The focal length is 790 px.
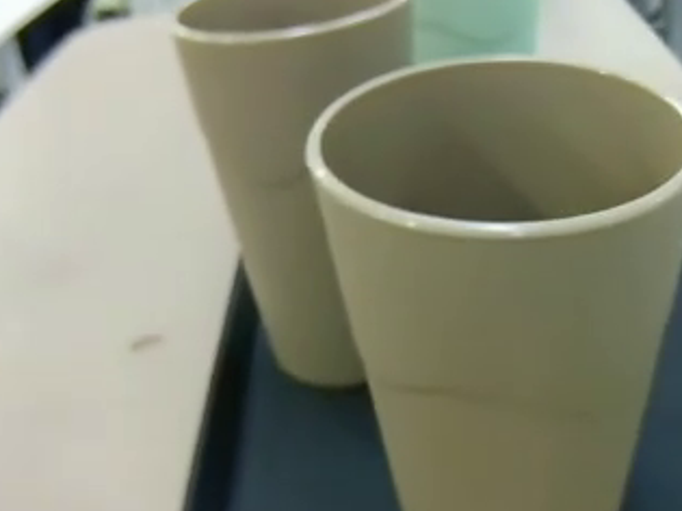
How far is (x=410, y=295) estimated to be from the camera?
15.4cm

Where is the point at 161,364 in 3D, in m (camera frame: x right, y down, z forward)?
(-0.085, 0.051, 0.365)

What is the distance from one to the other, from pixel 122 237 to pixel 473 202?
297 mm

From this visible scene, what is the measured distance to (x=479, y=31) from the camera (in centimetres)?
35.9

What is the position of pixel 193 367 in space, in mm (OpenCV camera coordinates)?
(-69, 51, 362)

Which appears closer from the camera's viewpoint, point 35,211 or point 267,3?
point 267,3

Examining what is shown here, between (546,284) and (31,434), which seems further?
(31,434)

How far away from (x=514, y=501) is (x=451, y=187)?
0.087 m

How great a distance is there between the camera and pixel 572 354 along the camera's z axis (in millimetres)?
154

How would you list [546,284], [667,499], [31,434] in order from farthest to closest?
[31,434], [667,499], [546,284]

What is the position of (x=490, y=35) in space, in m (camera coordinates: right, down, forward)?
(0.069, -0.105, 0.362)

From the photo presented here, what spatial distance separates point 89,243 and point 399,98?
316 millimetres

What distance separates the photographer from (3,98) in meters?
1.154

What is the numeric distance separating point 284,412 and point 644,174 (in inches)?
7.55

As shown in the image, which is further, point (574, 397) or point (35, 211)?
point (35, 211)

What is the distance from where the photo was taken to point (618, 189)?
19.9 centimetres

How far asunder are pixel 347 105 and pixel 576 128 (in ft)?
0.204

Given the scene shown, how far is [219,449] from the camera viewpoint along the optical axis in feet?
1.006

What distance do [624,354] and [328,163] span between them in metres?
0.079

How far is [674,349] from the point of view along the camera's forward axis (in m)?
0.324

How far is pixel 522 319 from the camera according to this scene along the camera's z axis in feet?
0.484

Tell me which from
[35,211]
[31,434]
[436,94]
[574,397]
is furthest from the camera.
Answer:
[35,211]

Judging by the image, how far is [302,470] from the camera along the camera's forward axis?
0.299 metres
